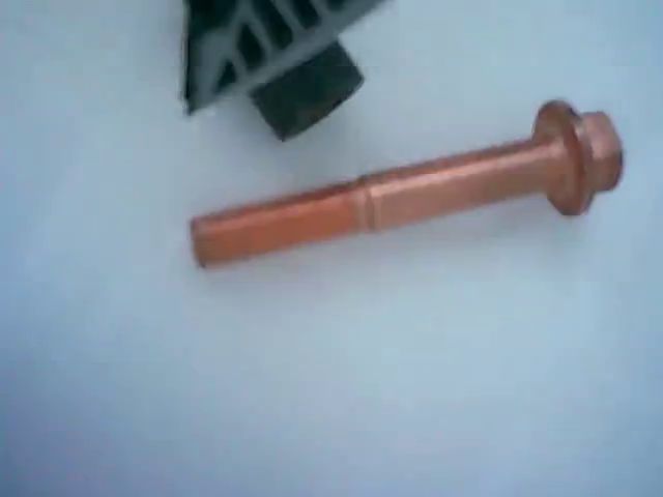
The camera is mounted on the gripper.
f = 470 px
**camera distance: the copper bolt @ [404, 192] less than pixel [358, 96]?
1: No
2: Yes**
2

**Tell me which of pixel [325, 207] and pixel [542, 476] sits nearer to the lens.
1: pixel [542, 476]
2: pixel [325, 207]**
2

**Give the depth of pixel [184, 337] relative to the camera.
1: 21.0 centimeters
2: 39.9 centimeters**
1

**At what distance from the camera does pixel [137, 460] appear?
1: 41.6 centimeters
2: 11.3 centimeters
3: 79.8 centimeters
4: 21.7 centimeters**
4

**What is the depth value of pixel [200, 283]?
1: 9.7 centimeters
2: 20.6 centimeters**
2

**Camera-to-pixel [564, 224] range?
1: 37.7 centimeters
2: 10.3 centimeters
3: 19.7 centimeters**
3

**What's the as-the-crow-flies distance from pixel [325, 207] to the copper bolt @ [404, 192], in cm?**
2.8 centimeters

